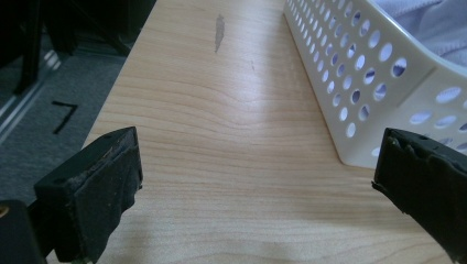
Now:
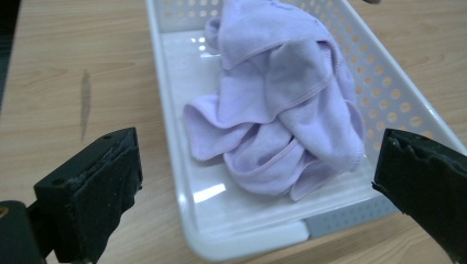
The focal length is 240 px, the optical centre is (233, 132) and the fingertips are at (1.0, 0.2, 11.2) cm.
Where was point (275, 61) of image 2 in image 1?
[434, 14]
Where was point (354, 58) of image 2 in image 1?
out of view
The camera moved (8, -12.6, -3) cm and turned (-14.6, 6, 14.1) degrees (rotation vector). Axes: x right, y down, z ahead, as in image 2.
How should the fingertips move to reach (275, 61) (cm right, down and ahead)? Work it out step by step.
Match in image 1: (434, 14)
Lens distortion: small
Without the rotation = (434, 14) rotated by (14.6, -6, -14.1) degrees = (384, -112)
Shift in y = -112 − 61 = -173 px
Pixels from centre = -112 − 132 = -244 px
Depth = (focal length × move down − pixels from centre × move ahead) ÷ shift = (240 × (-12.6) − (-244) × (-3)) ÷ (-173) = (-3024 − 732) ÷ (-173) = -3756 ÷ (-173) = 21.7 cm
Right of the camera = (x − centre x) × depth ÷ focal length = (275 − 233) × 21.7 ÷ 240 = 3.8 cm
Down from the camera = (y − centre y) × depth ÷ focal length = (61 − 132) × 21.7 ÷ 240 = -6.4 cm
From the fingertips = (right, down, depth) − fingertips = (3.8, -6.4, 21.7) − (1.0, 0.2, 11.2) = (2.8, -6.6, 10.5) cm
Between the fingers? no
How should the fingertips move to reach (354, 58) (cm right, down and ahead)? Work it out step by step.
Match in image 1: out of view, so can't triangulate
Estimated depth ≈ 25.9 cm
Right of the camera = (x − centre x) × depth ÷ focal length = (354 − 233) × 25.9 ÷ 240 = 13.1 cm
Down from the camera = (y − centre y) × depth ÷ focal length = (58 − 132) × 25.9 ÷ 240 = -8.0 cm
From the fingertips = (right, down, depth) − fingertips = (13.1, -8.0, 25.9) − (1.0, 0.2, 11.2) = (12.1, -8.2, 14.7) cm
Between the fingers? no
